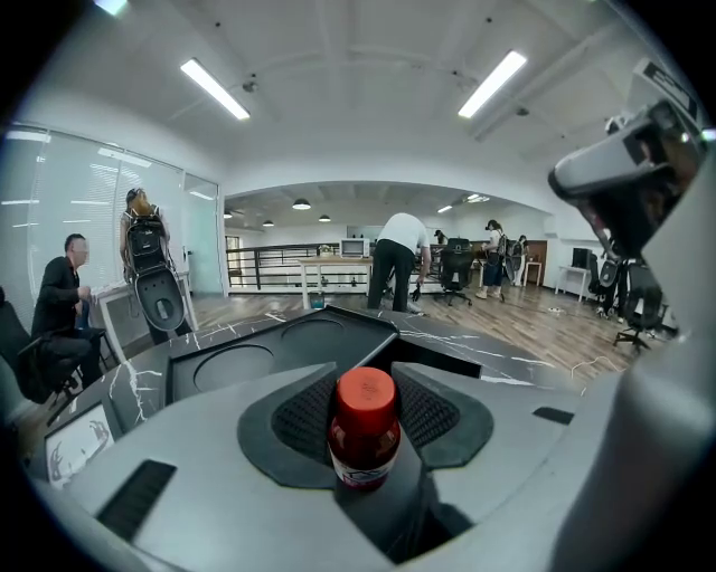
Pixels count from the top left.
Question: please estimate depth for the surface at (227, 210)
(in m) Just the number.
Answer: 4.20

Question: Please tell me the depth of the surface at (207, 287) as seen from the camera. (in m) Just the number.
Answer: 2.80

Question: How far from the surface at (207, 287) is the surface at (317, 235)? (in m) Just the number.
Answer: 3.14

Question: Quick one: the surface at (486, 203) or the surface at (238, 312), which is farther out from the camera?
Answer: surface at (486, 203)

Question: Checking: how far is the surface at (491, 325) from the surface at (486, 203)? (in m) Just the number.
Answer: 4.97

Question: distance from camera to the surface at (491, 325)? (in m) Just the number.
Answer: 1.82

Question: Answer this for the image: the surface at (482, 318) closer to the camera than the surface at (317, 235)? Yes or no?
Answer: Yes

